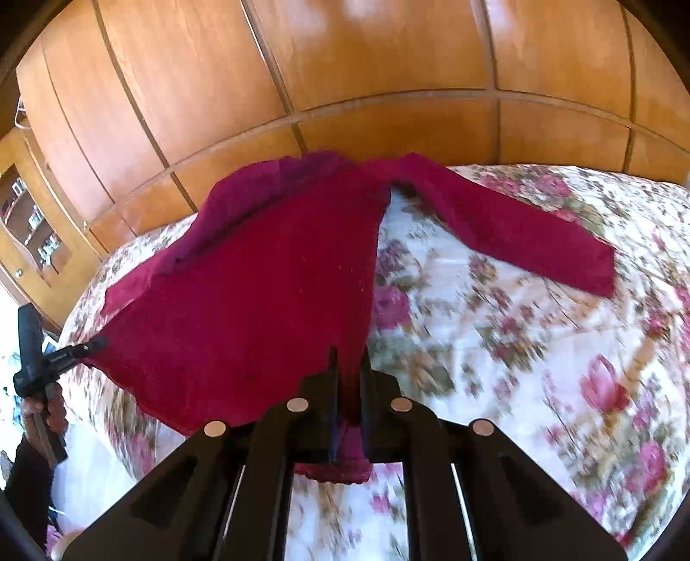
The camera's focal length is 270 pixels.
the surface at x=406, y=239 camera range (millimetres): 302
the surface at x=281, y=479 distance from viewpoint (millimetres): 50
the surface at x=226, y=129 range from camera (millimetres): 446
